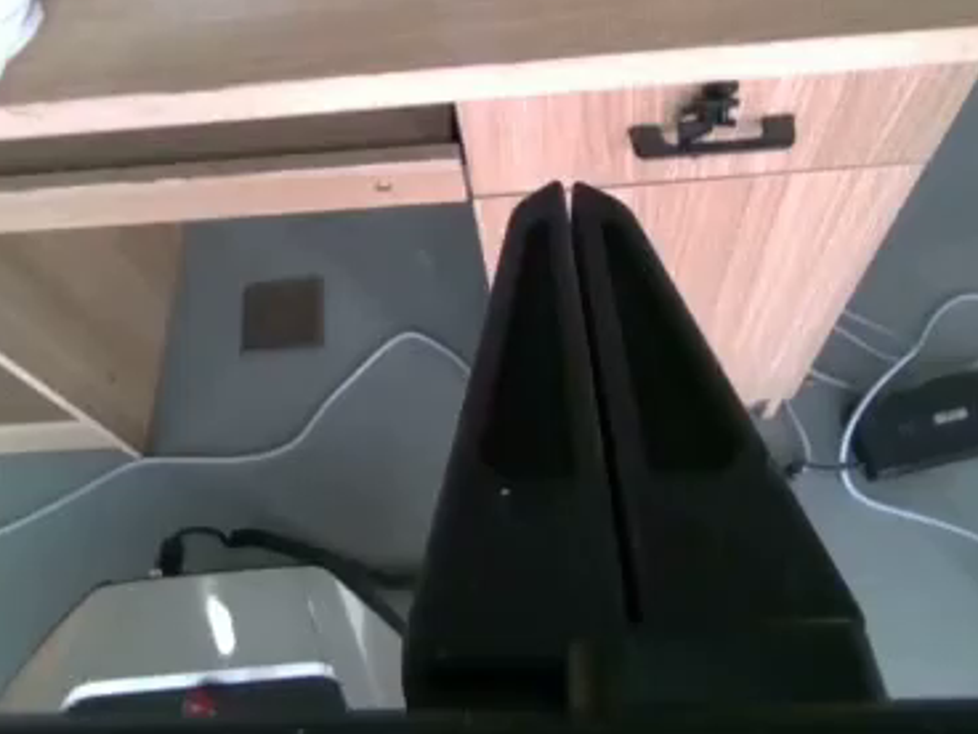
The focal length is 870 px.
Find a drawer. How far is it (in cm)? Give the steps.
Location: (870, 118)
Edges: (467, 149), (955, 113)
Size in the image = sqrt((955 - 467)^2 + (149 - 113)^2) = 489 px
Real size ≈ 32.4 cm
Depth = focal length * real size / size in the image = 870 * 32.4 / 489 = 57.6 cm
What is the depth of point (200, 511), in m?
1.109
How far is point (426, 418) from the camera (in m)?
1.149
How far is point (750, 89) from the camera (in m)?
0.536
